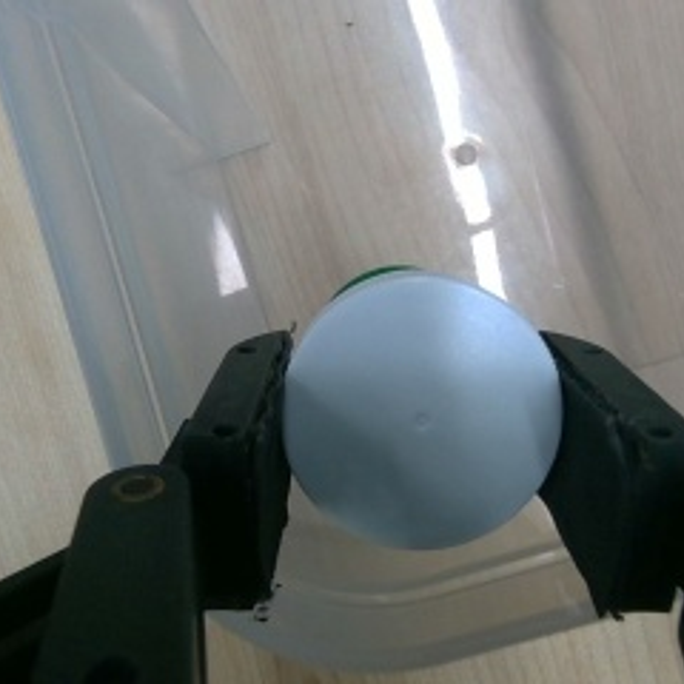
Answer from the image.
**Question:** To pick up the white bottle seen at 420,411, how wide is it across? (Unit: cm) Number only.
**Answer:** 3.9

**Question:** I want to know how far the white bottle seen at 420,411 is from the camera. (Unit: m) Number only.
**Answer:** 0.086

